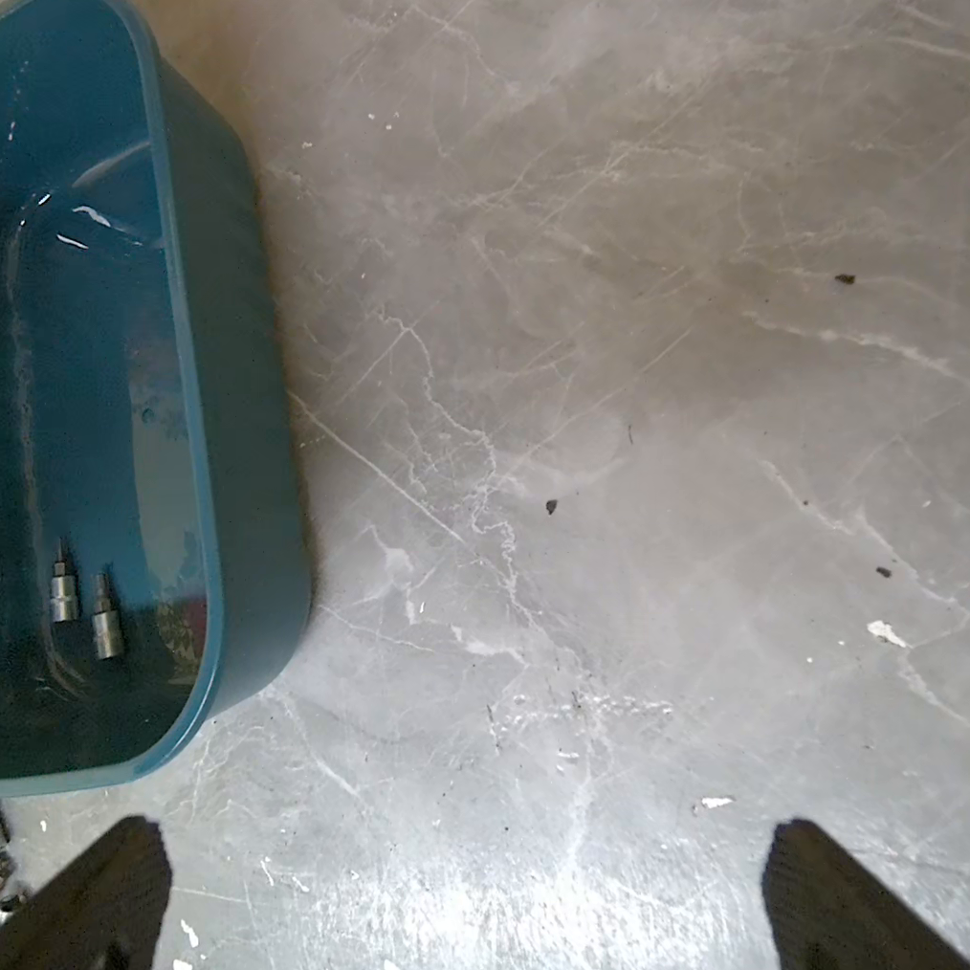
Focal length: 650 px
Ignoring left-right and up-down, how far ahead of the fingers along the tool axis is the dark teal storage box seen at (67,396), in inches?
8.5 in
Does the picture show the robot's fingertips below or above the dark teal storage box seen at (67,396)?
below
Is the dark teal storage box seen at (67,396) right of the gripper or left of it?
left
